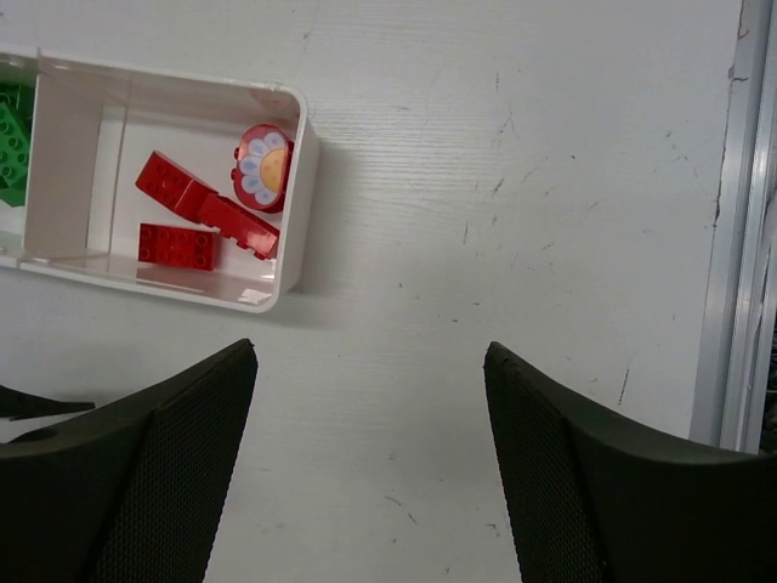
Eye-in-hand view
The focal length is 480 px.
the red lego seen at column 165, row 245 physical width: 31 mm
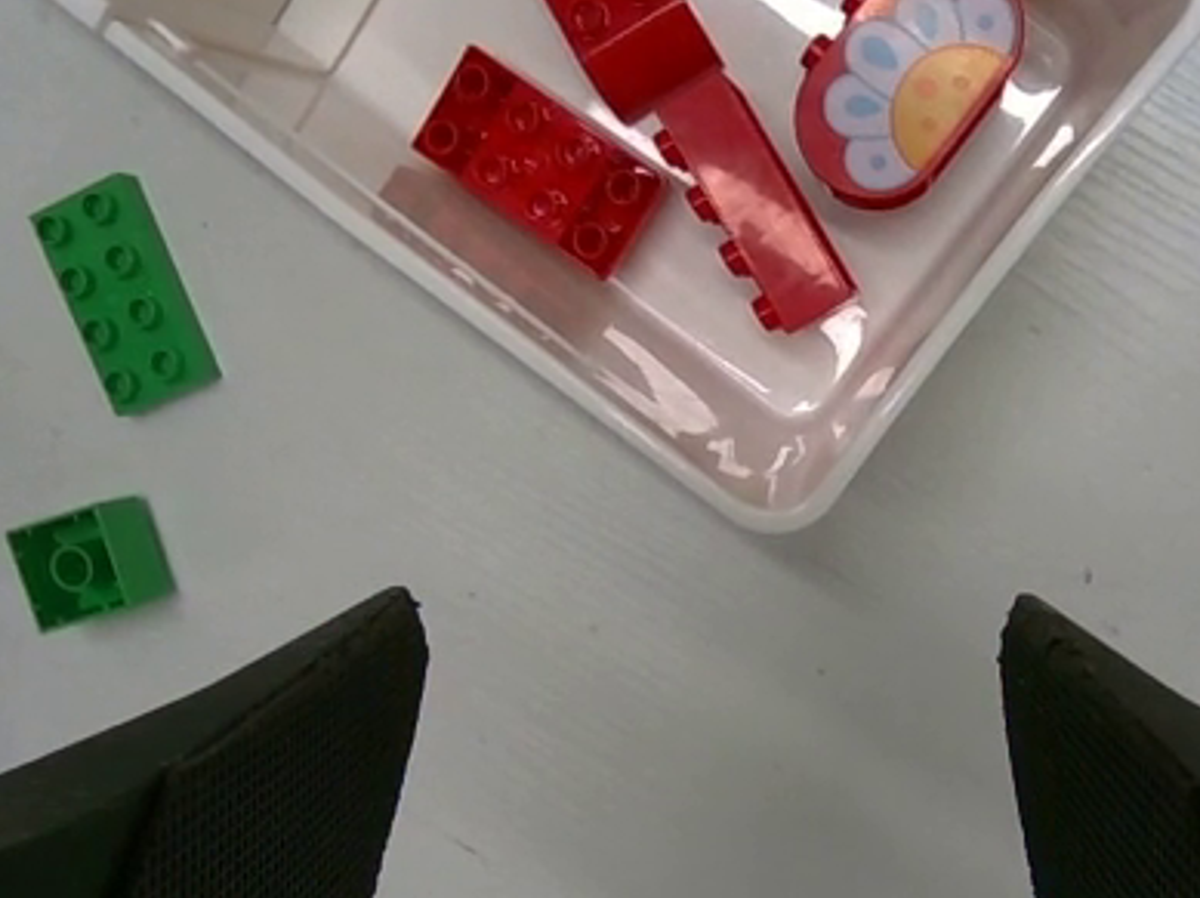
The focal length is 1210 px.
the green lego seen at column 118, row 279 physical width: 34 mm
